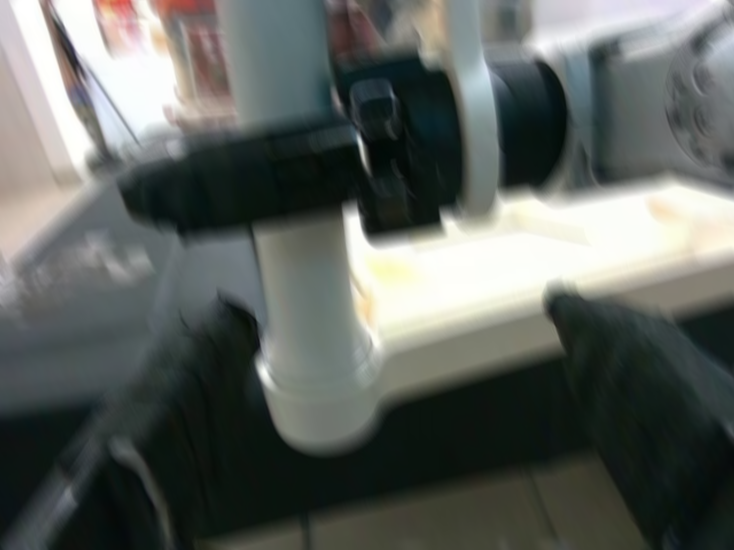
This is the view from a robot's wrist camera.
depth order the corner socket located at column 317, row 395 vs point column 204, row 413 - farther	The corner socket located at column 317, row 395.
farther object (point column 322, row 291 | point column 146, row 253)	Point column 146, row 253.
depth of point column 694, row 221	31 cm.
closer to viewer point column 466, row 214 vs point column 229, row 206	Point column 229, row 206.
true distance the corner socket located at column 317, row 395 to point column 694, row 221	28 cm.
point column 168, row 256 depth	42 cm.
